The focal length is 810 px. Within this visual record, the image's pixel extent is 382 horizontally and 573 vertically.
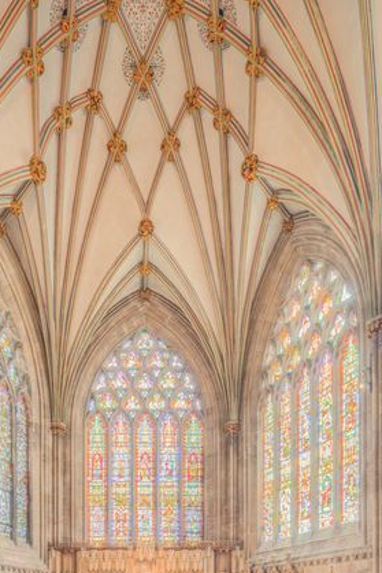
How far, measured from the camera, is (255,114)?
20.7m

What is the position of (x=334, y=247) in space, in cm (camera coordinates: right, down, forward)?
(384, -104, 2202)

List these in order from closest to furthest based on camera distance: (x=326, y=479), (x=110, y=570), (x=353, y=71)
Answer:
(x=353, y=71)
(x=326, y=479)
(x=110, y=570)

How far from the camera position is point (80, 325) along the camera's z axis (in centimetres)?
2645

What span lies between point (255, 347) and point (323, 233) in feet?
17.4

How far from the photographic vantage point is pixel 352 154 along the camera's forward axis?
60.0 feet

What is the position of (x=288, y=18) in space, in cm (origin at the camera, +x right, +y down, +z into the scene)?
(210, -580, 1785)

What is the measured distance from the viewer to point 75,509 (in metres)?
26.4

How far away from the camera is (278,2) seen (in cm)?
1776

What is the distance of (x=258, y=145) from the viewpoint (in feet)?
70.1

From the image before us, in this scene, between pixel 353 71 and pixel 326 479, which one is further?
pixel 326 479

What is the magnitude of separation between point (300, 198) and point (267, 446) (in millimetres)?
8603

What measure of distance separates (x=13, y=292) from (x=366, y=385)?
11436 millimetres

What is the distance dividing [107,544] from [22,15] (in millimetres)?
16987

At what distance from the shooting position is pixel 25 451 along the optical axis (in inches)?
999

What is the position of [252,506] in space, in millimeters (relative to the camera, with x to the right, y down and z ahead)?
(1944, 6961, 25726)

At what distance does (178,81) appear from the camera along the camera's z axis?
21.6m

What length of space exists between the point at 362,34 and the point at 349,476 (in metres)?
10.3

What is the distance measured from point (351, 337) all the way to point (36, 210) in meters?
9.60

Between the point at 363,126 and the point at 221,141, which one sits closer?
the point at 363,126

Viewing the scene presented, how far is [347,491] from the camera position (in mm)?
20267

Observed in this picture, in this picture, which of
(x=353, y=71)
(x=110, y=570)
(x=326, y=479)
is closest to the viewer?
(x=353, y=71)
